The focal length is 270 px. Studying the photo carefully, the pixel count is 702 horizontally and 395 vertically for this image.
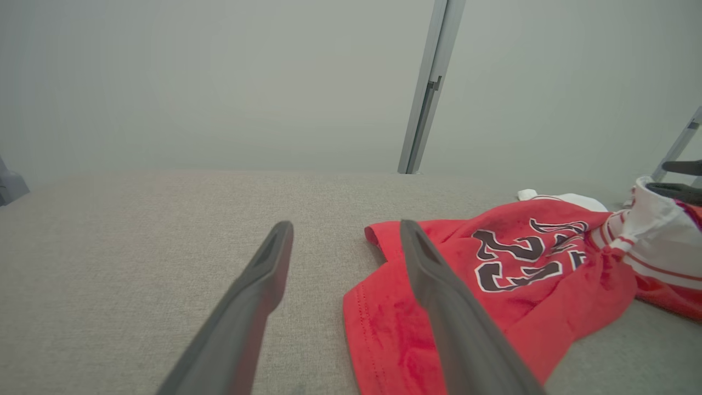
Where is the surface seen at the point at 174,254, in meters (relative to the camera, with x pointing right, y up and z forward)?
(-0.155, -0.056, 0.241)

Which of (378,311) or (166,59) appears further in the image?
(166,59)

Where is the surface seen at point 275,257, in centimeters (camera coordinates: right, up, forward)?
(-2.3, -2.0, 8.5)

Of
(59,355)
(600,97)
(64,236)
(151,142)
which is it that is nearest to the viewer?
(59,355)

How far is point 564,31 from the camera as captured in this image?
65.6cm

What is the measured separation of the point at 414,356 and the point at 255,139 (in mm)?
602

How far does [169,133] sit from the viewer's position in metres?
0.612

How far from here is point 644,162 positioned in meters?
0.911

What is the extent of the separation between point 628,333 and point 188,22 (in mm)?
769

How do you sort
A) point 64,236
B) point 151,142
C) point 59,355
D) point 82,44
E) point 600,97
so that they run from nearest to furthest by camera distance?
point 59,355 → point 64,236 → point 82,44 → point 151,142 → point 600,97

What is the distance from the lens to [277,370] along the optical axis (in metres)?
0.169

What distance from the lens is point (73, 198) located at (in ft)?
1.031

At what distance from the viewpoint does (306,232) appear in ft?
0.927

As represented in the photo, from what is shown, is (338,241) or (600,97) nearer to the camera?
(338,241)

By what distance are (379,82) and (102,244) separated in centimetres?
59.5

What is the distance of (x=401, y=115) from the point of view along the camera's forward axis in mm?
707

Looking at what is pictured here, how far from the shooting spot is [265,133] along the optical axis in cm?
65.8

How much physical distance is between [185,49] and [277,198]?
427 millimetres

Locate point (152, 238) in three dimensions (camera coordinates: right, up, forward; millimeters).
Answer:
(-187, -45, 256)

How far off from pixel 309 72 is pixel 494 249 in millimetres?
523

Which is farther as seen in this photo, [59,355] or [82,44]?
[82,44]

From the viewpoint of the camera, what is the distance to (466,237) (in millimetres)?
264

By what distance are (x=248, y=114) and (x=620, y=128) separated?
1.111 metres
